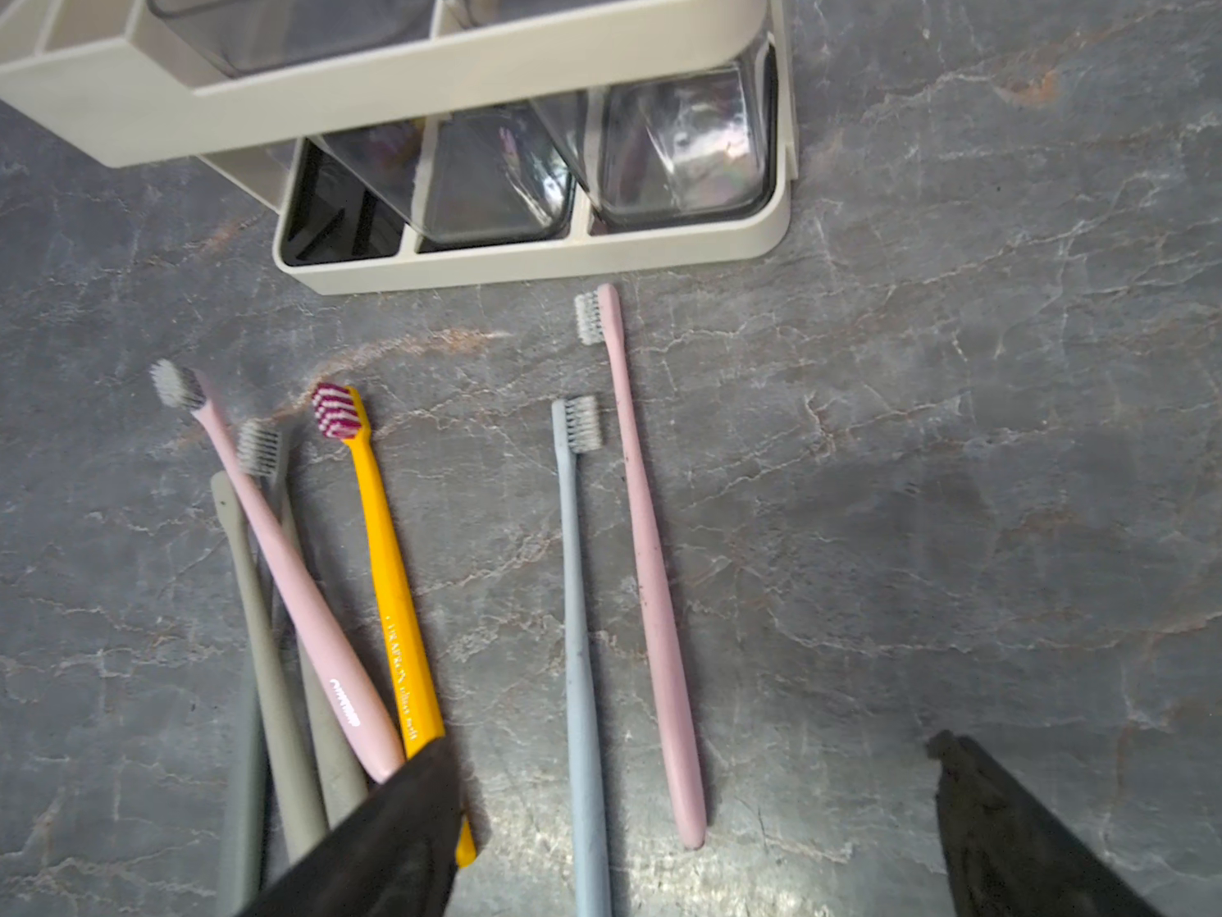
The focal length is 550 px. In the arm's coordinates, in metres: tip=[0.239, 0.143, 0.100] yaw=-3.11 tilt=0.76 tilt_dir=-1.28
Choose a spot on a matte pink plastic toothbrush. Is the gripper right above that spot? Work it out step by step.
Matte pink plastic toothbrush: at (348, 690)
Where the gripper would land: (762, 703)
Error right in the image ≈ -0.150 m
Error up in the image ≈ 0.000 m
Image right, in the arm's axes = (cos(yaw), sin(yaw)) = (cos(-3.11), sin(-3.11)) = (-1.000, -0.032)
Image up, in the arm's axes = (-sin(yaw), cos(yaw)) = (0.032, -1.000)
Move = error right · image right + error up · image up = -0.150 · (-1.000, -0.032) + 0.000 · (0.032, -1.000) = (0.150, 0.005) m
Target = tip + move = (0.239, 0.143) + (0.150, 0.005) = (0.389, 0.148) m
Length of the move = √(0.150² + 0.005²) = 0.150 m
Lined up (within 0.02 m)? 0.150 ≥ 0.02, so no
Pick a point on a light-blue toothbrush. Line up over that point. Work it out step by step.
Light-blue toothbrush: at (578, 437)
Where the gripper would land: (762, 703)
Error right in the image ≈ -0.065 m
Error up in the image ≈ 0.085 m
Image right, in the arm's axes = (cos(yaw), sin(yaw)) = (cos(-3.11), sin(-3.11)) = (-1.000, -0.032)
Image up, in the arm's axes = (-sin(yaw), cos(yaw)) = (0.032, -1.000)
Move = error right · image right + error up · image up = -0.065 · (-1.000, -0.032) + 0.085 · (0.032, -1.000) = (0.068, -0.083) m
Target = tip + move = (0.239, 0.143) + (0.068, -0.083) = (0.307, 0.060) m
Length of the move = √(0.068² + (-0.083)²) = 0.107 m
Lined up before the move (within 0.02 m)? 0.107 ≥ 0.02, so no
